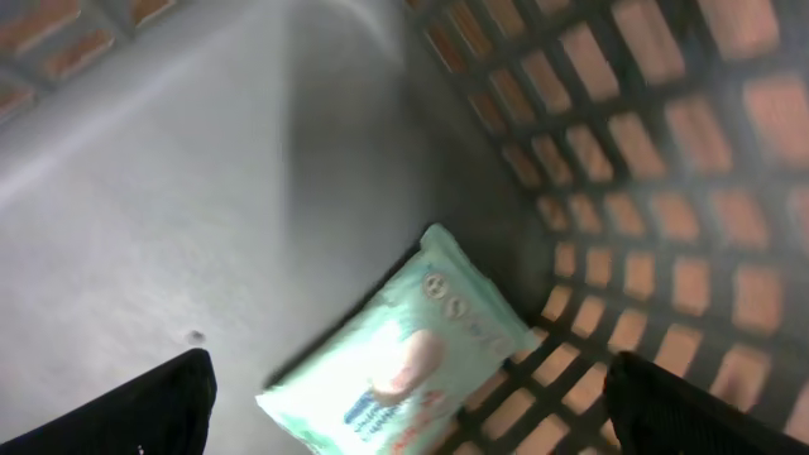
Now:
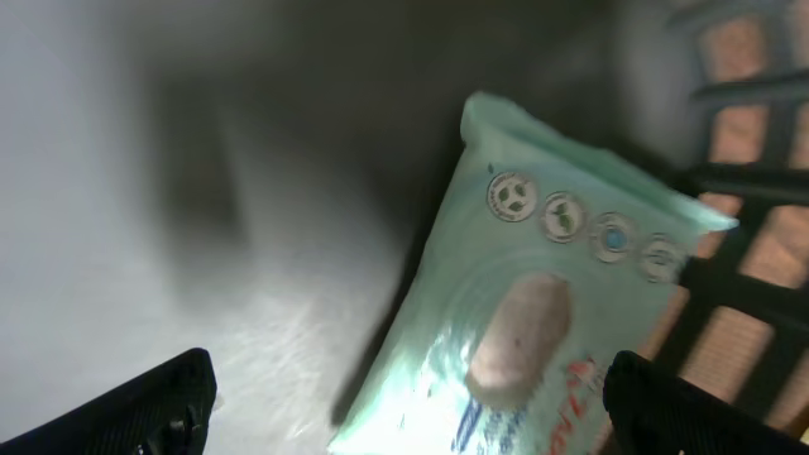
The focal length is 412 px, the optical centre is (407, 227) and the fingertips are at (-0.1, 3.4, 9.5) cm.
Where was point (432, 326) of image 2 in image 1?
[362, 339]
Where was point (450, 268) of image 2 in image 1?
[387, 309]
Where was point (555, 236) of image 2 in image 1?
[448, 315]
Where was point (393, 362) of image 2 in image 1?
[329, 353]
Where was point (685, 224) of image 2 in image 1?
[515, 337]
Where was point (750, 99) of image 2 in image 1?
[566, 287]
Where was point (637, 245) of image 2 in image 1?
[487, 338]
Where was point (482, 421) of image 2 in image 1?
[368, 409]
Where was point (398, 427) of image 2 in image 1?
[312, 396]
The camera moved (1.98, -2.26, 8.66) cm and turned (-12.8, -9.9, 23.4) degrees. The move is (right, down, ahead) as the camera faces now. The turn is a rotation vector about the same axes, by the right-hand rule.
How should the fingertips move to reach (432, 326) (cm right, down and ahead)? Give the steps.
Match in image 1: (362, 339)
Lens distortion: small
Without the rotation = (362, 339) rotated by (12.8, 9.9, -23.4) degrees = (460, 241)
Disparity in y = 241 - 326 = -85 px
Pixels from centre = 241 - 227 = 14 px
Depth = (focal length * move down - pixels from centre * move ahead) / disparity = (412 * (-2.26) - 14 * 8.66) / (-85) = (-931.12 - 121.24) / (-85) = -1052.36 / (-85) = 12.4 cm
Right of the camera = (x - centre x) * depth / focal length = (432 - 407) * 12.4 / 412 = 0.8 cm
Down from the camera = (y - centre y) * depth / focal length = (326 - 227) * 12.4 / 412 = 3.0 cm
From the fingertips = (right, down, depth) - fingertips = (0.8, 3.0, 12.4) - (-0.1, 3.4, 9.5) = (0.9, -0.4, 2.9) cm
Between the fingers? no
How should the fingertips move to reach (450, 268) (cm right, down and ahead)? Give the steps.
Match in image 1: (387, 309)
Lens distortion: small
Without the rotation = (387, 309) rotated by (12.8, 9.9, -23.4) degrees = (472, 205)
Disparity in y = 205 - 268 = -63 px
Pixels from centre = 205 - 227 = -22 px
Depth = (focal length * move down - pixels from centre * move ahead) / disparity = (412 * (-2.26) - (-22) * 8.66) / (-63) = (-931.12 - (-190.52)) / (-63) = -740.6 / (-63) = 11.8 cm
Right of the camera = (x - centre x) * depth / focal length = (450 - 407) * 11.8 / 412 = 1.2 cm
Down from the camera = (y - centre y) * depth / focal length = (268 - 227) * 11.8 / 412 = 1.2 cm
From the fingertips = (right, down, depth) - fingertips = (1.2, 1.2, 11.8) - (-0.1, 3.4, 9.5) = (1.3, -2.2, 2.3) cm
Between the fingers? no
